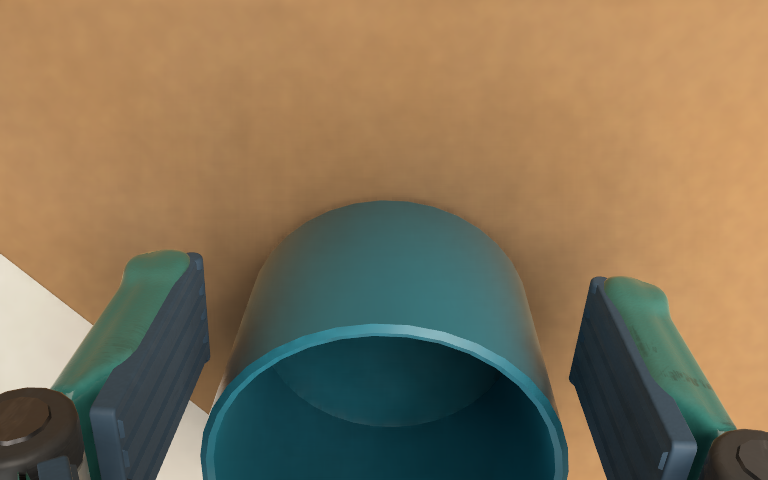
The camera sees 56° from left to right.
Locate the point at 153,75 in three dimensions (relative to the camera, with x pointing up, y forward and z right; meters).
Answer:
(0.034, 0.151, -0.048)

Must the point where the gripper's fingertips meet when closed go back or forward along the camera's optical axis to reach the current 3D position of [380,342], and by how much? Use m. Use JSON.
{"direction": "forward", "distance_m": 0.044}

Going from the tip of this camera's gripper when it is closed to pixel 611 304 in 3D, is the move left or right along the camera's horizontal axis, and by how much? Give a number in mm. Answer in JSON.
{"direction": "right", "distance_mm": 39}

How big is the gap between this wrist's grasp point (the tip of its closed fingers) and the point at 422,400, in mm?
58

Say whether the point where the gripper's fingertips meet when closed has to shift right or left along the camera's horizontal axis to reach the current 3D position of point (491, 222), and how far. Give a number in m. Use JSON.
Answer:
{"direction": "right", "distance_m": 0.023}

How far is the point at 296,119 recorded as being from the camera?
15.5 cm

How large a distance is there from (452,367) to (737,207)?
0.076 m

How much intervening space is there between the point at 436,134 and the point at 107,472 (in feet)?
0.301

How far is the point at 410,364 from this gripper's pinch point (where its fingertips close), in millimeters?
49

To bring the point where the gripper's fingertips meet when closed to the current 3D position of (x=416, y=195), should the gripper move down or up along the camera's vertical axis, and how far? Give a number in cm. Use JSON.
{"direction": "up", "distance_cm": 2.9}

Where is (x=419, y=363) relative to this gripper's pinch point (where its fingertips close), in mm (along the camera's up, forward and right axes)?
(-12, 47, 7)

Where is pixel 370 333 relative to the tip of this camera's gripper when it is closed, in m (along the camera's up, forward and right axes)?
(0.004, -0.016, -0.004)

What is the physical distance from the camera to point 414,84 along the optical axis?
151 mm

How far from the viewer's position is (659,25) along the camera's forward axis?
0.472 feet

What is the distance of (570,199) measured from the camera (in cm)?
16.3

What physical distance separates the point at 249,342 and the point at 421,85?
0.063m

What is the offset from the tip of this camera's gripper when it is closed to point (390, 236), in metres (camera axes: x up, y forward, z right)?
(0.020, 0.011, 0.000)

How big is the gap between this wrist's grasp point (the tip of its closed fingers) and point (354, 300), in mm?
14

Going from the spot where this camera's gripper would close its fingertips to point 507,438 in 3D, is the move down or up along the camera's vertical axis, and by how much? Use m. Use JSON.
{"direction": "down", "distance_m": 0.026}

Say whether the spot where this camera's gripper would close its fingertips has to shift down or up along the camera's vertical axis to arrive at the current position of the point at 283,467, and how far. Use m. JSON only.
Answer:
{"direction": "down", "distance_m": 0.033}
